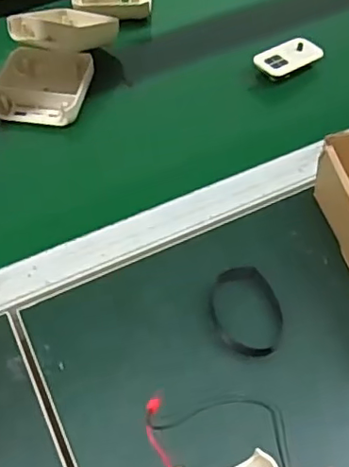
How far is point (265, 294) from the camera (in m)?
0.442
